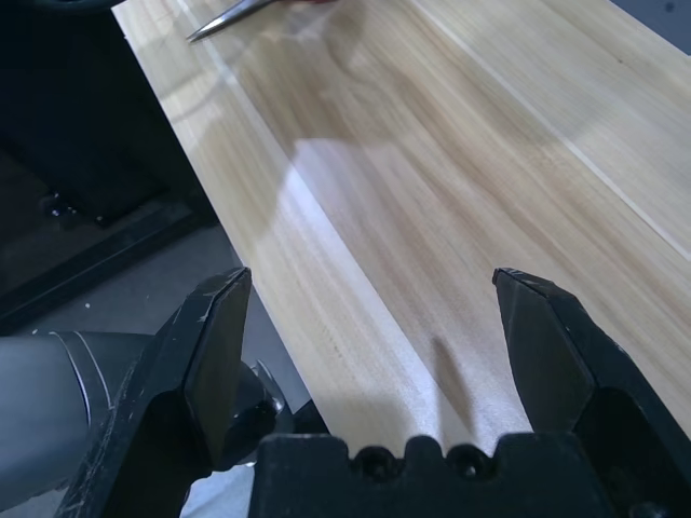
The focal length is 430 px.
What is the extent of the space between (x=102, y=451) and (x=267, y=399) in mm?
388

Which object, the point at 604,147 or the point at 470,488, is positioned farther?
the point at 604,147

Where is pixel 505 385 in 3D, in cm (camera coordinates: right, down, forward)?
(7.2, 5.8, 18.8)

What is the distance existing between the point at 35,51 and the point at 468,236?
70.4 cm

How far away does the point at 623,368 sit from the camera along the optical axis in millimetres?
79

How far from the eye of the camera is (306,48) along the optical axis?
297mm

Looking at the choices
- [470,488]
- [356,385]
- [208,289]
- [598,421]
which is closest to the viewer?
[470,488]

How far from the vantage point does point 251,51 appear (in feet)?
0.991

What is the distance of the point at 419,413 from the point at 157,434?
13.6 cm

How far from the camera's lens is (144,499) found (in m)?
0.069

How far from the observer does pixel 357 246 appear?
226 millimetres

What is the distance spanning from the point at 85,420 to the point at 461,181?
263mm

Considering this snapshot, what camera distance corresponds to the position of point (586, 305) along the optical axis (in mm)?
200

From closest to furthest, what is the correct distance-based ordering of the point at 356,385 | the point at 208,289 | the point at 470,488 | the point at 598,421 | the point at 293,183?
the point at 470,488
the point at 598,421
the point at 208,289
the point at 356,385
the point at 293,183

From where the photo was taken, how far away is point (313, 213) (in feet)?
0.781

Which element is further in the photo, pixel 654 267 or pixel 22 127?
pixel 22 127

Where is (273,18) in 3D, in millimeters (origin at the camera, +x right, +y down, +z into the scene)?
(-51, -175, 314)

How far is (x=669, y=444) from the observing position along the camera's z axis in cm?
6.6

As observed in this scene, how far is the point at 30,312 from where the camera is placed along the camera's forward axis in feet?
2.897

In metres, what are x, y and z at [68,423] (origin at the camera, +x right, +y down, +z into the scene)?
(-0.162, 0.099, 0.248)

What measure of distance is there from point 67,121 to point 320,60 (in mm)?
633

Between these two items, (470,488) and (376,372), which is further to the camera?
(376,372)
